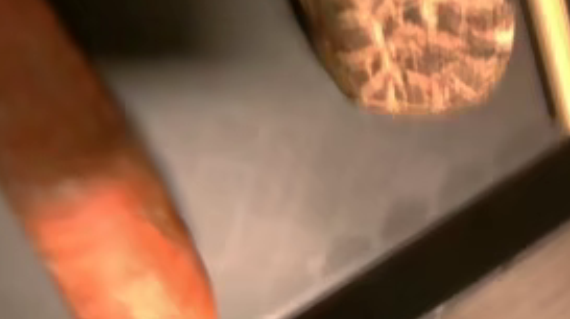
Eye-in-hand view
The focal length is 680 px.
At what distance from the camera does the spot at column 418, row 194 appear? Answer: 17.3 centimetres.
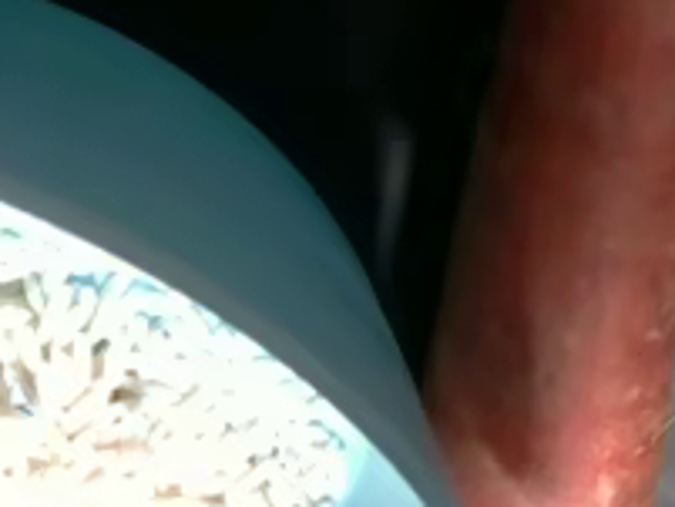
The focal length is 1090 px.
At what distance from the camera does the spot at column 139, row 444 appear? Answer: 12.0 centimetres.
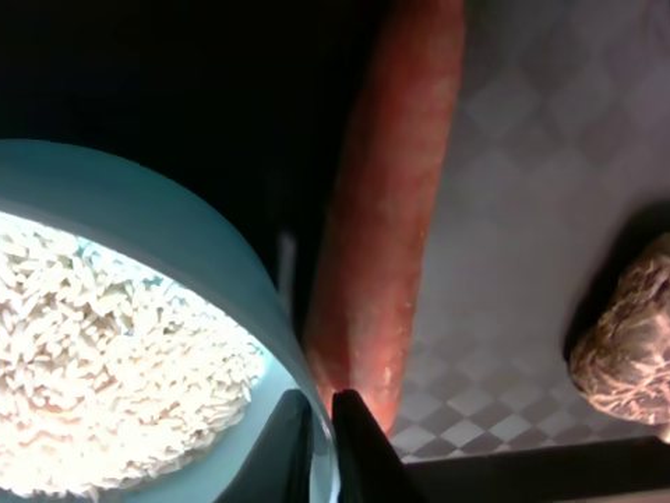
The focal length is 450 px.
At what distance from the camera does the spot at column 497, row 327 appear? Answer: 13.1 centimetres.
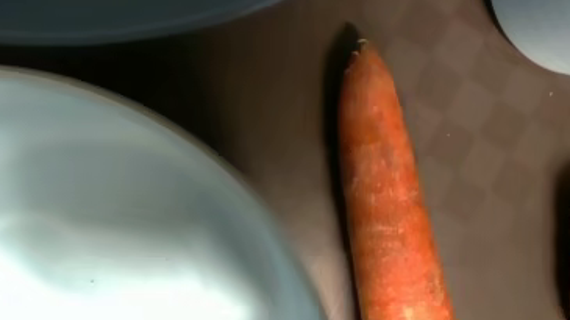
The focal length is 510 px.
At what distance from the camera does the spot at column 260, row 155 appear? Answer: 14.2 centimetres.
